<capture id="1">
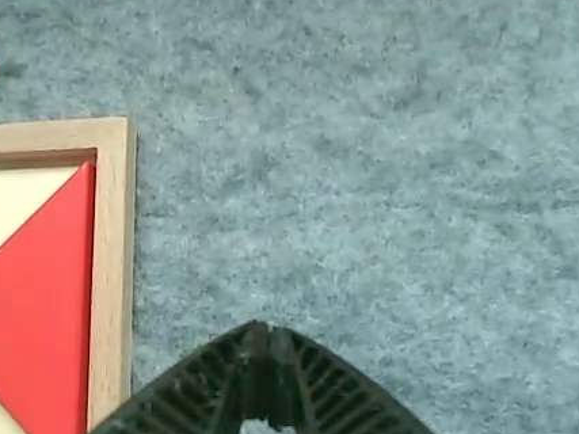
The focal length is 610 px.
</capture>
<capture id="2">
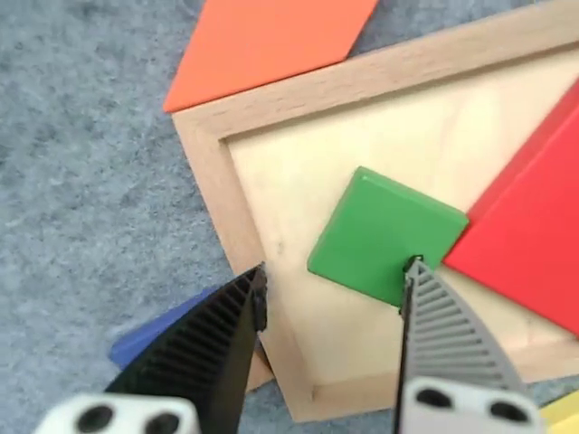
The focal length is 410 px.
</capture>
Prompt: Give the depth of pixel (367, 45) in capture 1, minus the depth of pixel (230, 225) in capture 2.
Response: 8.5 cm.

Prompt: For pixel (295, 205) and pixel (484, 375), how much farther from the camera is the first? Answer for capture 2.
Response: About 4.6 cm.

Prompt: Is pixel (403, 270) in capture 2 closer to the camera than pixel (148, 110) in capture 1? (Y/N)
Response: Y.

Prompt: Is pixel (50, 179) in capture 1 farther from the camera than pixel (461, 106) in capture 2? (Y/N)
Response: Y.

